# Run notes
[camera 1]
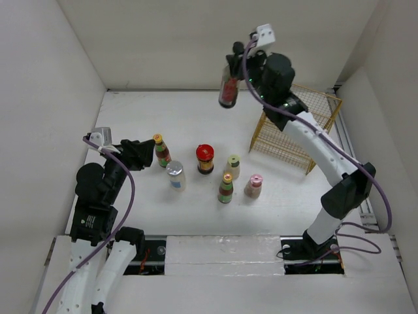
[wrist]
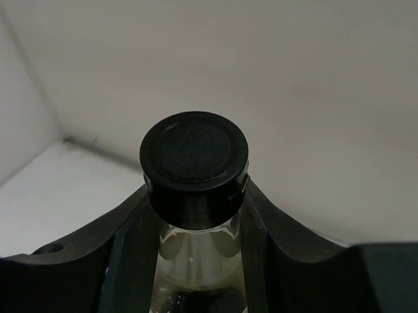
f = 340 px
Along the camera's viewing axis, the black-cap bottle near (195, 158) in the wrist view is 0.098 m out.
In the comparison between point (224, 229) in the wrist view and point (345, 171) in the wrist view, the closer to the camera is point (224, 229) in the wrist view.
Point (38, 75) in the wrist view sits 0.727 m from the camera.
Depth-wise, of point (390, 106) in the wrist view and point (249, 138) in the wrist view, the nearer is point (390, 106) in the wrist view.
